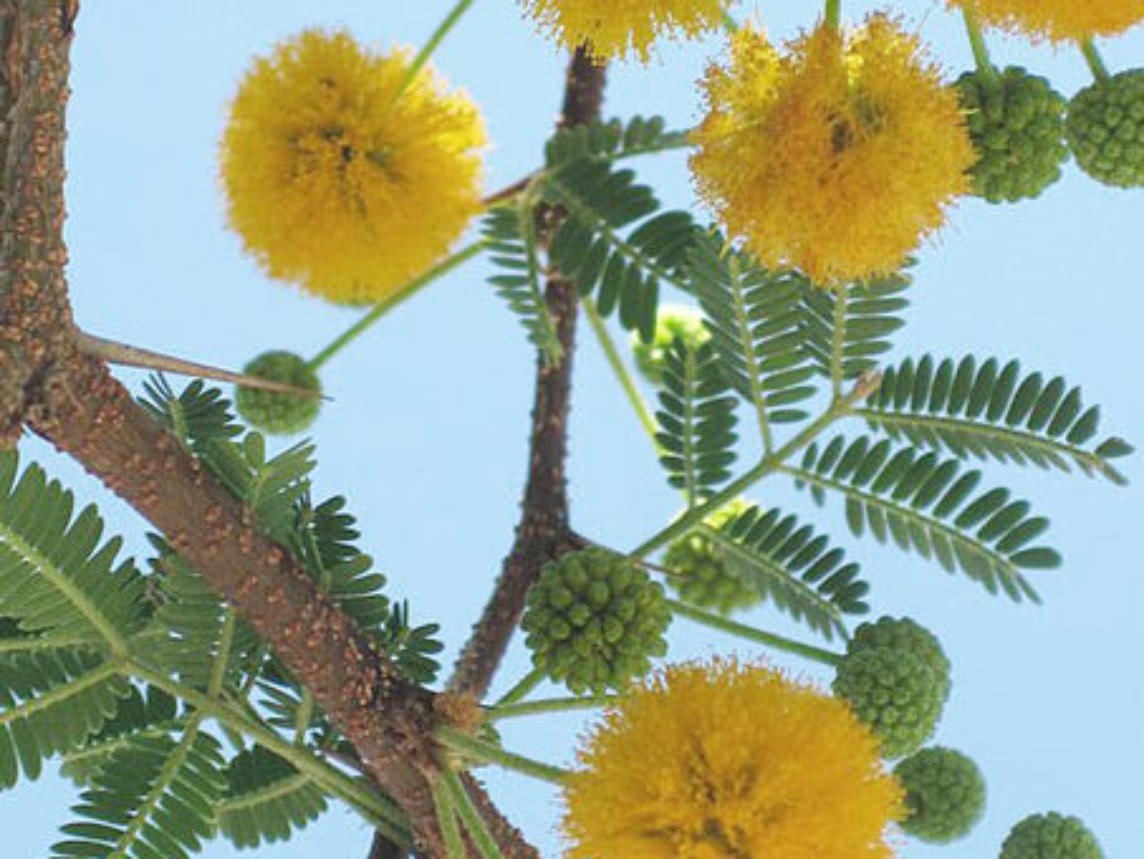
The length of the green compound leaf at x=993, y=415 is what?
Answer:
1.0 centimetres
Any idea how wide the green compound leaf at x=993, y=415 is?
Answer:
0.4 centimetres
